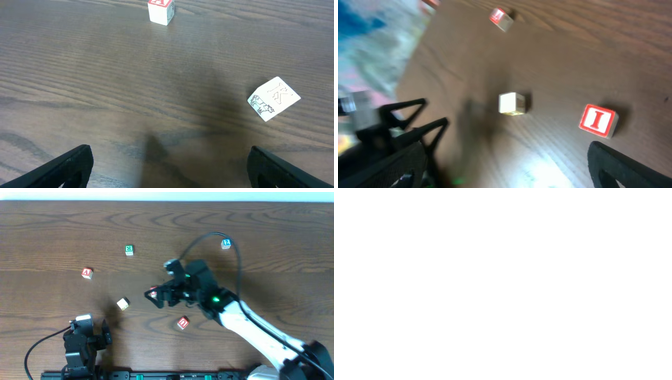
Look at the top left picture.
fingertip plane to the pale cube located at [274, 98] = 0.08 m.
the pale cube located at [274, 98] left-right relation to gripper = Right.
